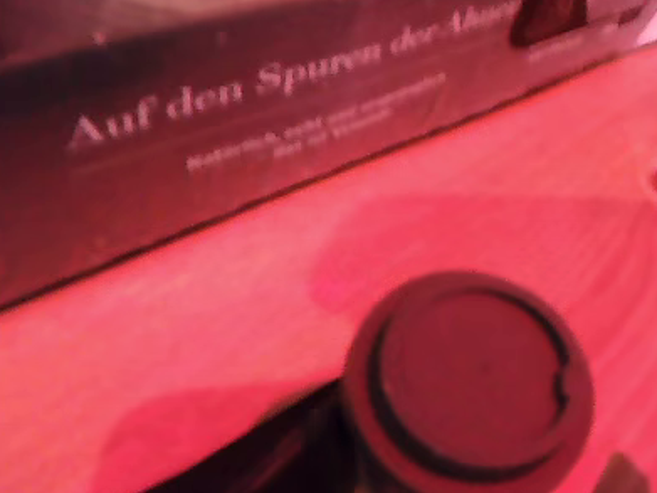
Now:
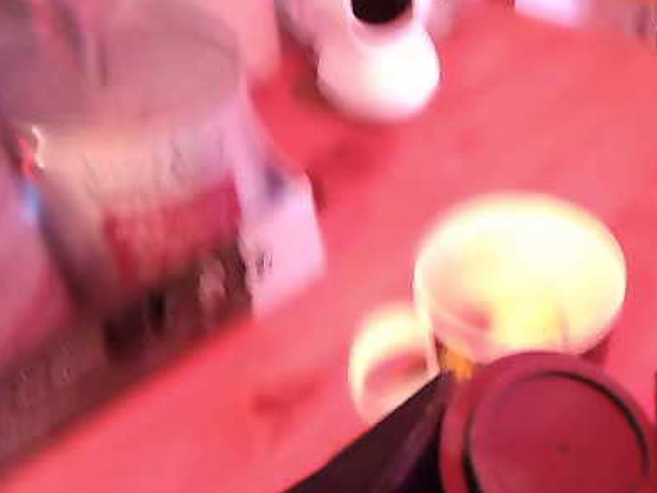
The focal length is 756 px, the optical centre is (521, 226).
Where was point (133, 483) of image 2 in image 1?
[504, 263]
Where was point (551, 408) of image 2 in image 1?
moved
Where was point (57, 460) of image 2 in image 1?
[365, 182]
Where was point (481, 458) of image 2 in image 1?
moved
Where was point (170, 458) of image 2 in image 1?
[554, 236]
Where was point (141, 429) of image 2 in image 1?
[495, 173]
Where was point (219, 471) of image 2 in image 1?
[637, 283]
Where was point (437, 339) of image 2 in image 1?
out of view
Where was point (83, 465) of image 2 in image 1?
[412, 204]
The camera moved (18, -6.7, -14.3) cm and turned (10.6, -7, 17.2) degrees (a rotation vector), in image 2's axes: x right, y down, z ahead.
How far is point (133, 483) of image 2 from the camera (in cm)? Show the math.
In image 1: (504, 263)
Lens distortion: small
With the camera's turn undone = (504, 263) rotated by (-10.6, 7, -17.2) degrees = (630, 394)
Disparity in x = 630 − 133 = 497 px
Pixels from centre = 630 − 521 = 109 px
Depth = (focal length × move right − pixels from centre × move ahead) / disparity = (756 × 18 − 109 × (-14.3)) / 497 = (13608 − (-1558.7)) / 497 = 15166.7 / 497 = 30.5 cm
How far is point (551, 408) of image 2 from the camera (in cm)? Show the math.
In image 1: it moved, so can't triangulate
Estimated depth ≈ 10.8 cm
